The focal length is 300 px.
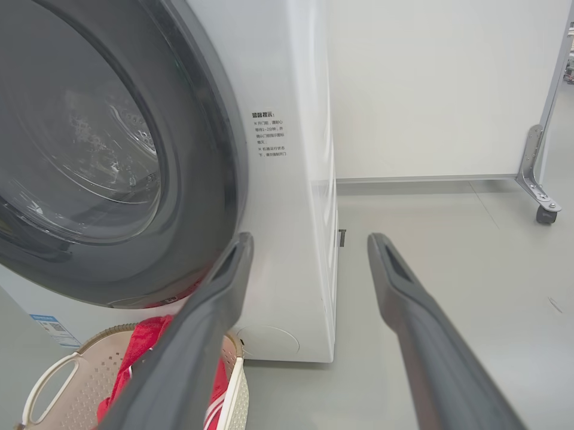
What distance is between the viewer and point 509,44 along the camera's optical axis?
2.160ft

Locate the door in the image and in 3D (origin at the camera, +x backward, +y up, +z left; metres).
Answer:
[95,149], at (-0.380, 0.085, 0.245)

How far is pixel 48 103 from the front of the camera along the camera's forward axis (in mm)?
353

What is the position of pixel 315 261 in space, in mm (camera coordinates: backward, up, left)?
(-369, -58, -36)

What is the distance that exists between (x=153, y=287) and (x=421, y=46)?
78.1 cm

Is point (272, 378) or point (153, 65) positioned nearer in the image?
point (153, 65)

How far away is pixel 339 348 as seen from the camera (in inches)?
21.84

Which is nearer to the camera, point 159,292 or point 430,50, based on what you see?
point 159,292

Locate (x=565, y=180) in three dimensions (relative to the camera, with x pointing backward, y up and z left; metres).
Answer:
(-0.921, 0.117, -0.929)

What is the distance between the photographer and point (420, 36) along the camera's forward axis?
2.258 ft

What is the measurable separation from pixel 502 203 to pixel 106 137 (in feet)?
3.315

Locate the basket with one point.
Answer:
(77, 381)

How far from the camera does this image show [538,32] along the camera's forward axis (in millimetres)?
630

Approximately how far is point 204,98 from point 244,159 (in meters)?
0.073

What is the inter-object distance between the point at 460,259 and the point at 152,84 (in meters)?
0.741

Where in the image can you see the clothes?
(146, 341)

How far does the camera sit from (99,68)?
30.7 cm

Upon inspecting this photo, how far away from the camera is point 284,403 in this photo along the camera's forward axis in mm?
485

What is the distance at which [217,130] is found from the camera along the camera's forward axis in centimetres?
24.5

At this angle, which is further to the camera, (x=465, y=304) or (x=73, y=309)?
(x=465, y=304)
